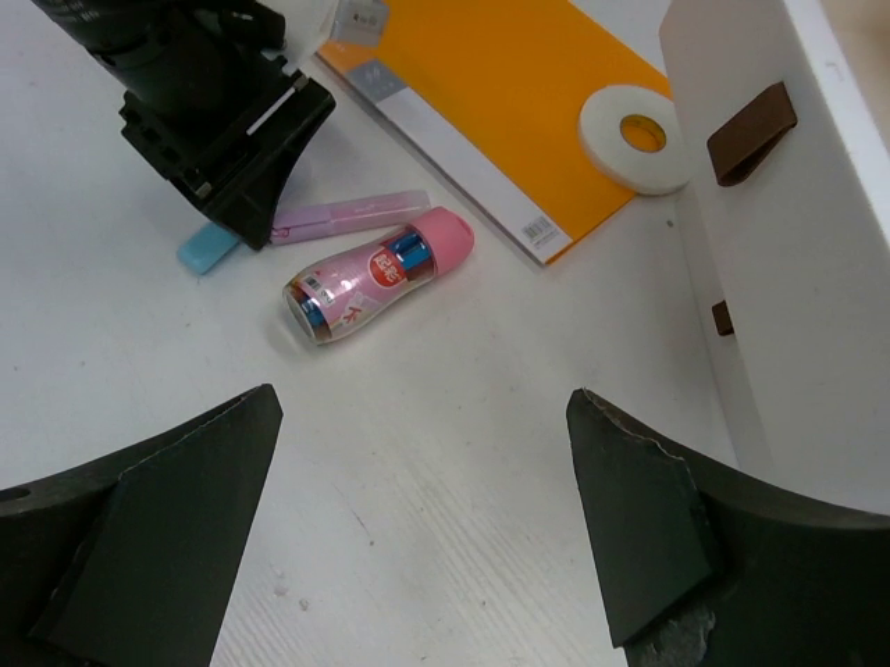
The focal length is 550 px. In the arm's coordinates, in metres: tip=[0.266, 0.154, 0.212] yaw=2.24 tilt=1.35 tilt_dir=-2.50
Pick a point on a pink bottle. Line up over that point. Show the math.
Pink bottle: pixel (338, 292)
Where the gripper would land: (393, 512)
Gap right in the picture ≈ -0.040 m
Gap up in the picture ≈ 0.120 m
Picture right, in the arm's axes = (cos(yaw), sin(yaw)) = (cos(2.24), sin(2.24)) = (-0.620, 0.784)
Picture up, in the arm's axes = (-sin(yaw), cos(yaw)) = (-0.784, -0.620)
Move = gap right · picture right + gap up · picture up = -0.040 · (-0.620, 0.784) + 0.120 · (-0.784, -0.620) = (-0.069, -0.106) m
Goal = tip + move = (0.266, 0.154) + (-0.069, -0.106) = (0.197, 0.048) m
Distance to move = √((-0.069)² + (-0.106)²) = 0.126 m
Lined up already (within 0.02 m)? 0.126 ≥ 0.02, so no
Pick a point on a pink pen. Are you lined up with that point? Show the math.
Pink pen: pixel (308, 223)
Where the gripper would land: (393, 512)
Gap right in the picture ≈ -0.070 m
Gap up in the picture ≈ 0.190 m
Picture right, in the arm's axes = (cos(yaw), sin(yaw)) = (cos(2.24), sin(2.24)) = (-0.620, 0.784)
Picture up, in the arm's axes = (-sin(yaw), cos(yaw)) = (-0.784, -0.620)
Move = gap right · picture right + gap up · picture up = -0.070 · (-0.620, 0.784) + 0.190 · (-0.784, -0.620) = (-0.106, -0.173) m
Goal = tip + move = (0.266, 0.154) + (-0.106, -0.173) = (0.160, -0.019) m
Distance to move = √((-0.106)² + (-0.173)²) = 0.203 m
Lined up (within 0.02 m)? 0.203 ≥ 0.02, so no
